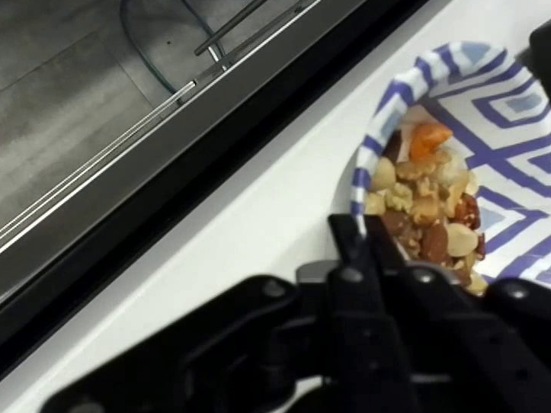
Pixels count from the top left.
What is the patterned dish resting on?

A white surface

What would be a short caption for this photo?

Robot gripper at a patterned bowl of nuts

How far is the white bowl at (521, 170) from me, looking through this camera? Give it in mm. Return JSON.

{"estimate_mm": 214}

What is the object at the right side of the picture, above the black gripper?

It is a white bowl or dish with a blue-purple geometric pattern.

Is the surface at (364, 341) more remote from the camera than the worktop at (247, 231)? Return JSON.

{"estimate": false}

